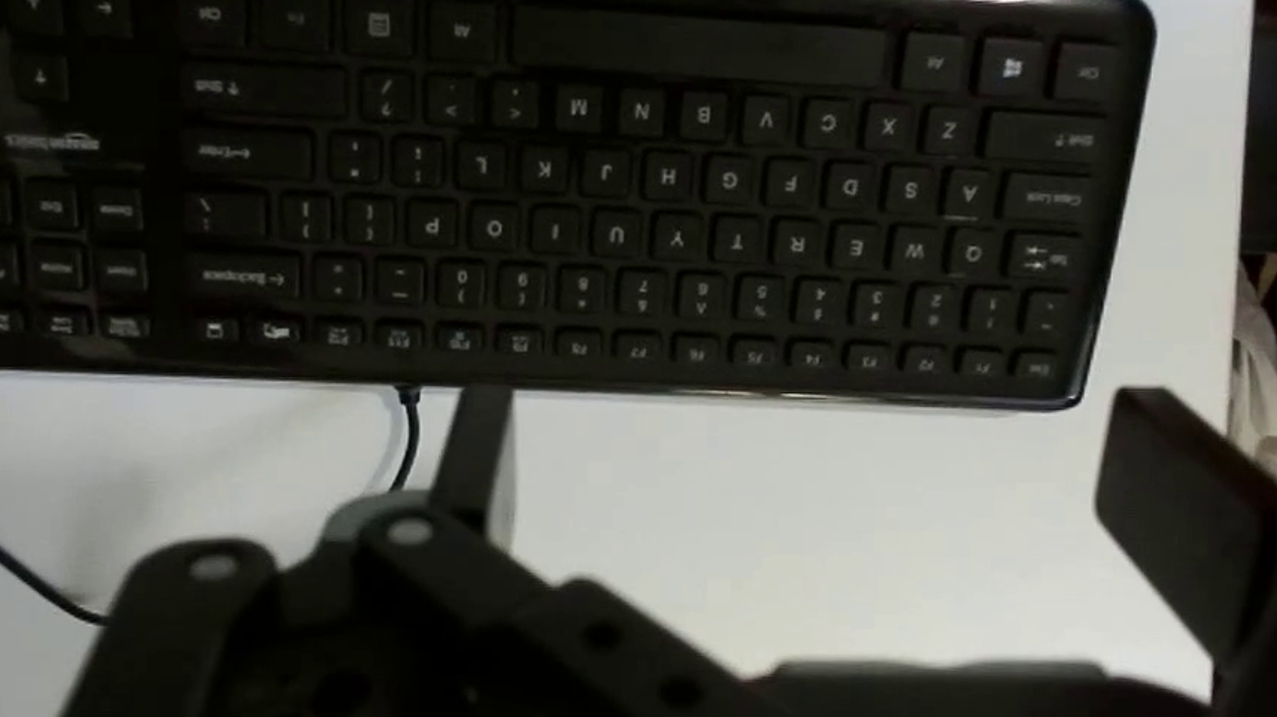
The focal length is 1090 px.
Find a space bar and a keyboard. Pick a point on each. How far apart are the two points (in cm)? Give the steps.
Space bar: at (657, 45), depth ~ 32.2 cm
Keyboard: at (41, 142), depth ~ 32.2 cm
Offset in the image plane ~ 18.4 cm
Depth offset = 32.2 - 32.2 = 0.0 cm
Total distance = sqrt(offset in the image plane**2 + depth offset**2) = sqrt(18.4**2 + 0.0**2) = 18.4 cm
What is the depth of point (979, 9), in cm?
32.6
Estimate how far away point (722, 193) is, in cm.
33.7
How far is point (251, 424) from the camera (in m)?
0.379
